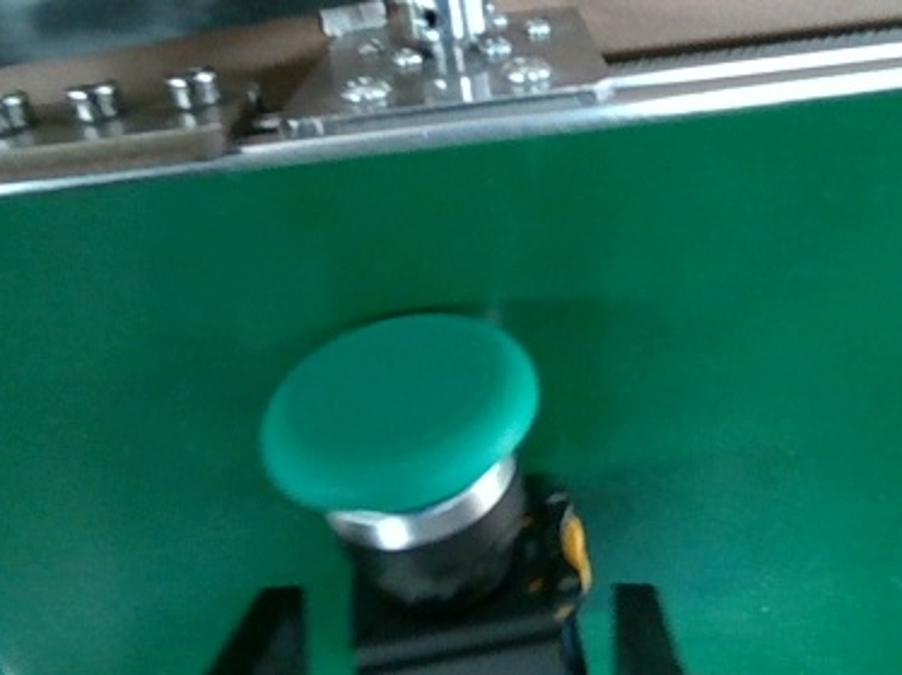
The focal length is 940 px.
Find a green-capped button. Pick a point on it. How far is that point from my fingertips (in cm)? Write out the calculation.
Where the fingertips would meet: pixel (460, 633), depth: about 16.4 cm
Green-capped button: pixel (411, 403), depth: about 13.4 cm
Forward = object depth - fingertip depth = 13.4 - 16.4 = -3.0 cm
Right of the fingertips: about -0.5 cm
Down from the fingertips: about -4.5 cm
Distance = sqrt(forward^2 + right^2 + down^2) = sqrt((-3.0)^2 + (-0.5)^2 + (-4.5)^2) = 5.4 cm
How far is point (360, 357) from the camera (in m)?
0.143
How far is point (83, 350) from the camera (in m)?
0.146
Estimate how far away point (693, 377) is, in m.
0.152
